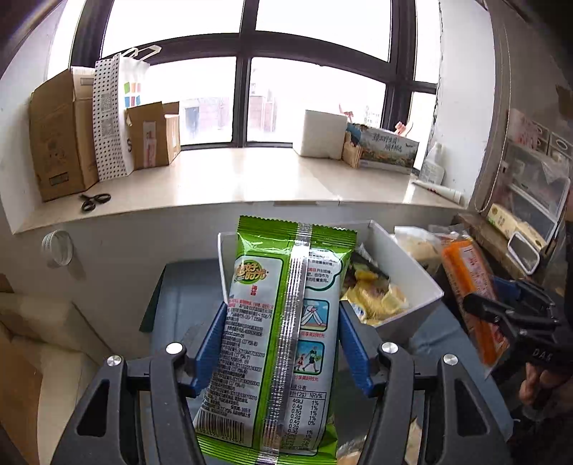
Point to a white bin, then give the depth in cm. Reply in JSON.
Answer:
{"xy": [408, 268], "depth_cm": 32.2}

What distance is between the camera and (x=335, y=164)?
0.711 m

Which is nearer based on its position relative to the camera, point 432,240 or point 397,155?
point 432,240

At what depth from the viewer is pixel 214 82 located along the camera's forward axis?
668 millimetres

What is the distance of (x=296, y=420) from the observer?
73mm

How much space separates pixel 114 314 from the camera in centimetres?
48.8

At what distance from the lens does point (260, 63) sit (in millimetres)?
661

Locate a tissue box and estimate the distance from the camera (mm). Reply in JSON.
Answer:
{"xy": [386, 150], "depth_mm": 714}

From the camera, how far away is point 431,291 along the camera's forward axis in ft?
0.892

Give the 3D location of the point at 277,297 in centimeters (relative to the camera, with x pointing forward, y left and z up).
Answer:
(10.8, 0.3, -2.5)

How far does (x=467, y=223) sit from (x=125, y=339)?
3.931 ft

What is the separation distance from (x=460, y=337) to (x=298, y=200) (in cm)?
45.0

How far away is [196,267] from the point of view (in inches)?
17.13

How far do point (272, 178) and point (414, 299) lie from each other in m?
0.412

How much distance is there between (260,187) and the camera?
468 mm

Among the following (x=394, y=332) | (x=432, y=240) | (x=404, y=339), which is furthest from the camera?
(x=432, y=240)

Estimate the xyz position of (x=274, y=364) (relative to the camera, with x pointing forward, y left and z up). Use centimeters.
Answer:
(8.8, 0.4, -5.2)

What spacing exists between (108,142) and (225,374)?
70.3 centimetres

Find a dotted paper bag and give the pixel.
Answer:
[111, 114]

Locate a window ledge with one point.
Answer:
(215,182)

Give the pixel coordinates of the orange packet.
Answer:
(468, 286)

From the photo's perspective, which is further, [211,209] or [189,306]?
[211,209]
